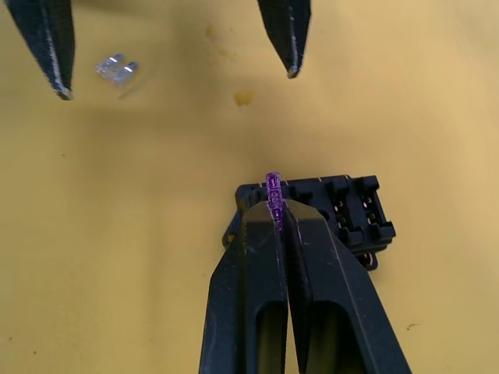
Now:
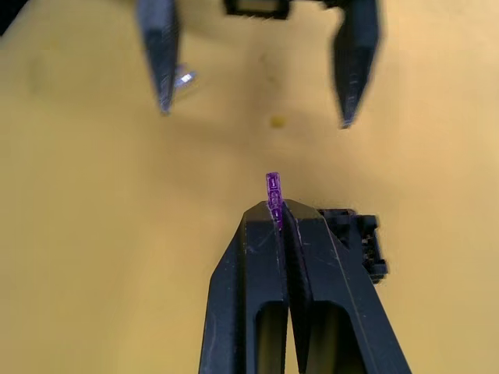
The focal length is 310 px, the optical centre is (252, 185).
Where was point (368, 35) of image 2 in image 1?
out of view
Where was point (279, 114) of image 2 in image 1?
[242, 88]
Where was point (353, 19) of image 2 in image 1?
out of view
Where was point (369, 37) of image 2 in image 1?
out of view
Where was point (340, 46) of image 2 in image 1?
out of view
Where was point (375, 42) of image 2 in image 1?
out of view
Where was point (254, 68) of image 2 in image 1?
[201, 44]
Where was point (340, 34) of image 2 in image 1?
out of view
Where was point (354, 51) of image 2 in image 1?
out of view
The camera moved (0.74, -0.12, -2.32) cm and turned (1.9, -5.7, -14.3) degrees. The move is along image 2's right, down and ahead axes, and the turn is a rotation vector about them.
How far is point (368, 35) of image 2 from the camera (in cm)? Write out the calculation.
Match in image 1: out of view, so can't triangulate
Depth ≈ 12.5 cm
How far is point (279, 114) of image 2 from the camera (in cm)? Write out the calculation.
Match in image 1: (242, 88)
Lens distortion: small
Without the rotation = (242, 88) rotated by (-1.9, 5.7, 14.3) degrees = (295, 103)
Disparity in x = 295 - 279 = 16 px
Pixels from centre = 295 - 252 = 43 px
Depth = (focal length × move right - pixels from centre × move ahead) / disparity = (310 × 0.74 - 43 × (-2.32)) / 16 = (229.4 - (-99.76)) / 16 = 329.16 / 16 = 20.6 cm
